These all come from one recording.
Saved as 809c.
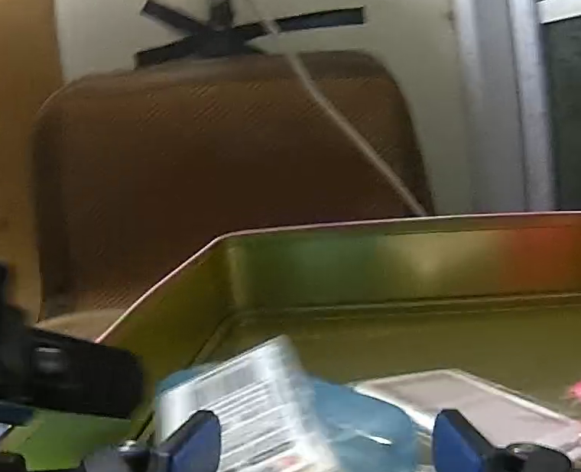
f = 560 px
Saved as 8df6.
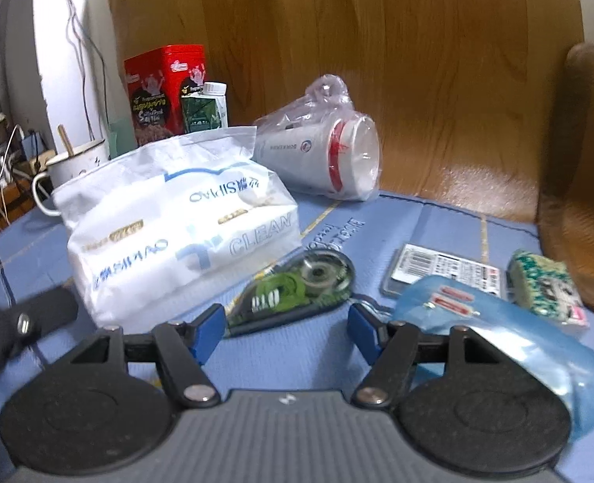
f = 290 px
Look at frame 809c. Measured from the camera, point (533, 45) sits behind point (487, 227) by 15cm.
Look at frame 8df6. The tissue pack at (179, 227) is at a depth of 17cm.
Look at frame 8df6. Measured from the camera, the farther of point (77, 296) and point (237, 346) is point (77, 296).
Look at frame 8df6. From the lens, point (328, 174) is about 28cm away.
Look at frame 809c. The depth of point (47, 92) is 52cm.
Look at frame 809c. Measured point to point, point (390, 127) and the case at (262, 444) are 43cm apart.
